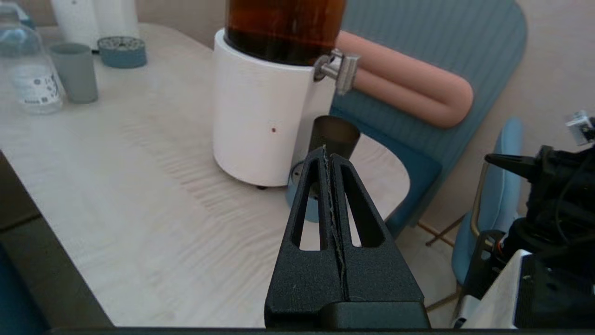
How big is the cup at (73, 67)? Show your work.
Real span ~ 13.2 cm
Opposite edges: (69, 43), (80, 103)
Span in the image = sqrt((80 - 69)**2 + (103 - 43)**2) = 61 px
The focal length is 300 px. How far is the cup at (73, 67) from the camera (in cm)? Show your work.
Depth = focal length * real span / span in the image = 300 * 13.2 / 61 = 64.9 cm
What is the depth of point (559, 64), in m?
0.992
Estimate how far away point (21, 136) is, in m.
0.581
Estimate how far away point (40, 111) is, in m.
0.633
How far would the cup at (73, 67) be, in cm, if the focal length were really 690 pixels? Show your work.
Depth = focal length * real span / span in the image = 690 * 13.2 / 61 = 149.3 cm
